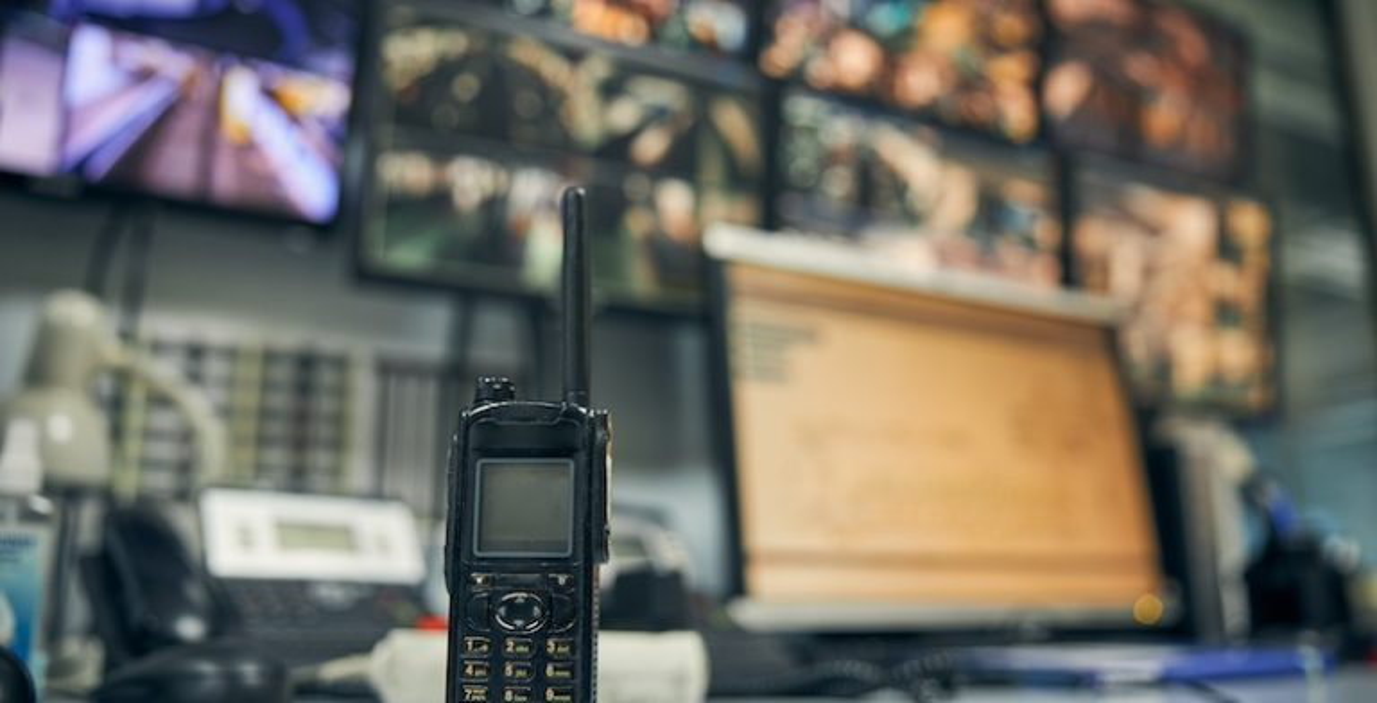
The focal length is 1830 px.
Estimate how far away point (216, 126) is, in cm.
150.2
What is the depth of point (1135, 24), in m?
2.21
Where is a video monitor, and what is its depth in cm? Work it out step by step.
Position in the image: (924, 454)
Edge pixels: (716, 354), (1171, 587)
Size in pixels = sqrt((1171 - 716)^2 + (587 - 354)^2) = 511 px
True size: about 45.0 cm
Distance from the camera = focal length * true size / size in pixels = 1830 * 45.0 / 511 = 161.2 cm
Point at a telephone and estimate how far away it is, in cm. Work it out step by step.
Position in the image: (259, 576)
Edge pixels: (86, 587), (424, 569)
Size in pixels = sqrt((424 - 86)^2 + (587 - 569)^2) = 338 px
True size: about 23.5 cm
Distance from the camera = focal length * true size / size in pixels = 1830 * 23.5 / 338 = 127.2 cm
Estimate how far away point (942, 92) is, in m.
1.96
